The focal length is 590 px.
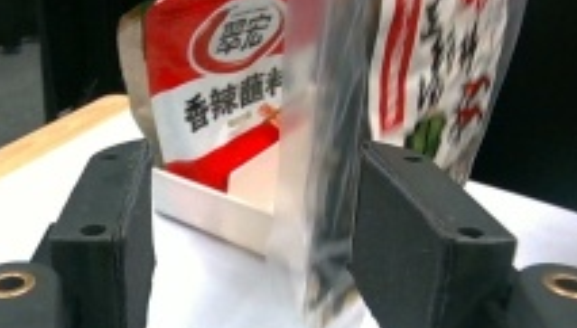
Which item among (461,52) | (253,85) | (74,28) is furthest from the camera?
(74,28)

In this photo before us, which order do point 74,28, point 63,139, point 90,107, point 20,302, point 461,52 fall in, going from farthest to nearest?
point 74,28 → point 90,107 → point 63,139 → point 461,52 → point 20,302

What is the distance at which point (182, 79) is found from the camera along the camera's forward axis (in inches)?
16.93

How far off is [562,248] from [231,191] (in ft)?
0.922

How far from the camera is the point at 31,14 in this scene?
2.613 metres

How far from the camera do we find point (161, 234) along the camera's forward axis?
467 millimetres

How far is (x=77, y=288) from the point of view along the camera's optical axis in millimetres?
78

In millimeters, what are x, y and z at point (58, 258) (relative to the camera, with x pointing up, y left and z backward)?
(-13, 32, -77)

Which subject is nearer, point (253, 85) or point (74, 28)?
point (253, 85)

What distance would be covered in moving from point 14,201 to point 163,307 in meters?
0.188

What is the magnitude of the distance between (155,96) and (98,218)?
0.349 meters

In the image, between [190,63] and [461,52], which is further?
[190,63]

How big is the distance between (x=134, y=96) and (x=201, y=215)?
0.105m

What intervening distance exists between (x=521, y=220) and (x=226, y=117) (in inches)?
10.89

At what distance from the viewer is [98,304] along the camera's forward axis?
0.079m

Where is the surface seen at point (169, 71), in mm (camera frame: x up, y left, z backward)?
(65, 86, -419)

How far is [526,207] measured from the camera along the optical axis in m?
0.561

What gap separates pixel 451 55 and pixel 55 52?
1419 mm

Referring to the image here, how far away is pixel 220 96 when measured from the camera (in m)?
0.461

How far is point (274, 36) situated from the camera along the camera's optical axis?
1.523 ft

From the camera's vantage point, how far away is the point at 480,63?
0.249 m

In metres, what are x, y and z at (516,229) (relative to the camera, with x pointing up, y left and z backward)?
(-0.057, -0.193, -0.528)

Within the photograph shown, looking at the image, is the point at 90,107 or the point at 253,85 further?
the point at 90,107
